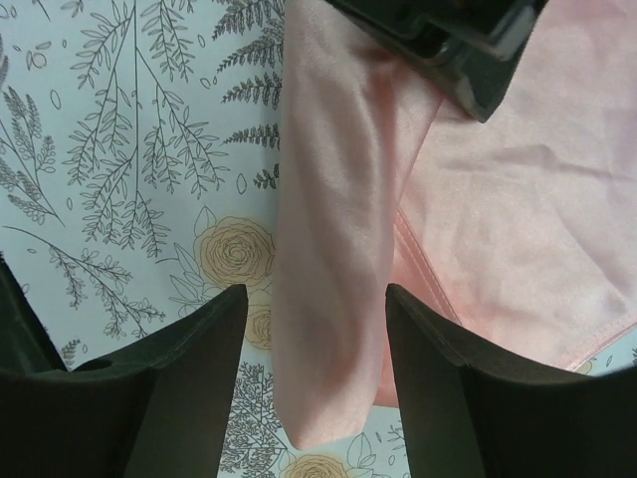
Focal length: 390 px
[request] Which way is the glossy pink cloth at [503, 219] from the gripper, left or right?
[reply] Right.
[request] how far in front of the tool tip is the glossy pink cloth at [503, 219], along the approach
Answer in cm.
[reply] ~4.8 centimetres.
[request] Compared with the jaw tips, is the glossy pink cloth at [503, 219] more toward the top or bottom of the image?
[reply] Top.
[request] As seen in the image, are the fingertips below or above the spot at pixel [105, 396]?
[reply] Above.
